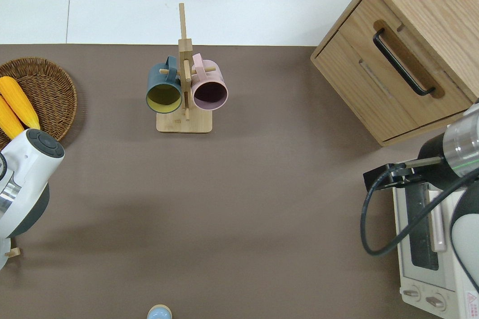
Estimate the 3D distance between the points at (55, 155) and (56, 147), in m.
0.018
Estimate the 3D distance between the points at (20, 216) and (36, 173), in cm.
7.0
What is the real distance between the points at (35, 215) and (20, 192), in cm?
4.2
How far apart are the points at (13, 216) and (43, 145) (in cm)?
11.9
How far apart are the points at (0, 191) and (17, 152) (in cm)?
7.8
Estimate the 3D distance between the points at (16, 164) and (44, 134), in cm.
6.8
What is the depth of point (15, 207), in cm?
45.3
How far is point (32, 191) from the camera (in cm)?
47.6
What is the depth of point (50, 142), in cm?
52.5
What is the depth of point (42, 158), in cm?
49.6
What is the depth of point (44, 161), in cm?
50.0
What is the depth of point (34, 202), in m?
0.475
